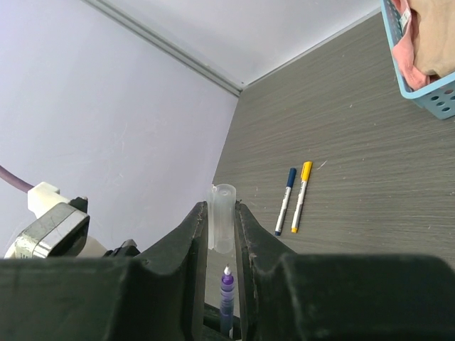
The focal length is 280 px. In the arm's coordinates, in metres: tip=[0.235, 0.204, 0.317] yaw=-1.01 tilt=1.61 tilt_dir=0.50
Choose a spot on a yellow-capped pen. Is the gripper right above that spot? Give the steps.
Yellow-capped pen: pixel (307, 166)
Spot straight below the gripper: (219, 207)
Error right in the image ≈ -0.109 m (as if seen from straight overhead; perspective puts the point's pixel right of the landing spot)
Error up in the image ≈ 0.291 m
Image right, in the arm's axes = (cos(yaw), sin(yaw)) = (cos(-1.01), sin(-1.01)) = (0.532, -0.847)
Image up, in the arm's axes = (-sin(yaw), cos(yaw)) = (0.847, 0.532)
Move = error right * image right + error up * image up = -0.109 * (0.532, -0.847) + 0.291 * (0.847, 0.532) = (0.188, 0.247) m
Target = tip + move = (0.235, 0.204) + (0.188, 0.247) = (0.423, 0.451) m
Length of the move = sqrt(0.188^2 + 0.247^2) = 0.310 m
Lined up (within 0.02 m)? 0.310 >= 0.02, so no
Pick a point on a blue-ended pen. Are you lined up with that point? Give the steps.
Blue-ended pen: pixel (293, 170)
Spot straight below the gripper: (219, 207)
Error right in the image ≈ -0.144 m (as if seen from straight overhead; perspective puts the point's pixel right of the landing spot)
Error up in the image ≈ 0.309 m
Image right, in the arm's axes = (cos(yaw), sin(yaw)) = (cos(-1.01), sin(-1.01)) = (0.532, -0.847)
Image up, in the arm's axes = (-sin(yaw), cos(yaw)) = (0.847, 0.532)
Move = error right * image right + error up * image up = -0.144 * (0.532, -0.847) + 0.309 * (0.847, 0.532) = (0.185, 0.286) m
Target = tip + move = (0.235, 0.204) + (0.185, 0.286) = (0.420, 0.490) m
Length of the move = sqrt(0.185^2 + 0.286^2) = 0.341 m
Lined up (within 0.02 m)? 0.341 >= 0.02, so no
